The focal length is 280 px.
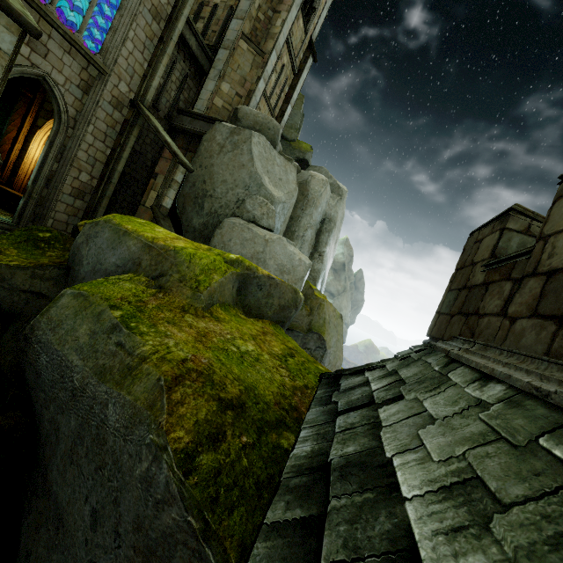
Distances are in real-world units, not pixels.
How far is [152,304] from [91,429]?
1865 millimetres

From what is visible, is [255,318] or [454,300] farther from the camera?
[255,318]

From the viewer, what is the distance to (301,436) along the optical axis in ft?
8.50

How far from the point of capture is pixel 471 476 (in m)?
1.30

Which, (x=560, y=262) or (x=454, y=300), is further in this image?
(x=454, y=300)

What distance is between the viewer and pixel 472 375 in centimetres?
222

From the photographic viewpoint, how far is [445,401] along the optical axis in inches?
82.1

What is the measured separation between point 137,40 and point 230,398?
14.4 m

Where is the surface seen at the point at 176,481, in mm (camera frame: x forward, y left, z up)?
(2229, 832, -1584)

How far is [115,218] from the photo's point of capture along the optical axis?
6.40 metres

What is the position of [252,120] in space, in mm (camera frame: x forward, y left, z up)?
(14203, 1487, 8145)

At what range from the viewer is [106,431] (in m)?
2.94

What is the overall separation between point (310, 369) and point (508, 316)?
3.33 metres

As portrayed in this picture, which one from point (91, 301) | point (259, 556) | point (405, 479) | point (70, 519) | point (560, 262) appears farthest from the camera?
point (91, 301)

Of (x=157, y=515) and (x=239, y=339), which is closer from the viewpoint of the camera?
(x=157, y=515)

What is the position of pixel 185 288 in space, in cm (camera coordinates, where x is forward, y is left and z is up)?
(510, 175, -12)

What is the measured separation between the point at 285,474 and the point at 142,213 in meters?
11.4

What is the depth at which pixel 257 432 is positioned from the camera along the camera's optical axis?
296 cm

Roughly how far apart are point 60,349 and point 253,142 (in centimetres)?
1160

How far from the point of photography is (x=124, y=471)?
2.61 m

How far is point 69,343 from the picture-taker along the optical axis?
376cm

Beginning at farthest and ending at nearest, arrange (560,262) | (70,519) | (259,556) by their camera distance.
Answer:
(70,519) > (560,262) > (259,556)

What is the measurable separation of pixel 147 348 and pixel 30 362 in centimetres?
214
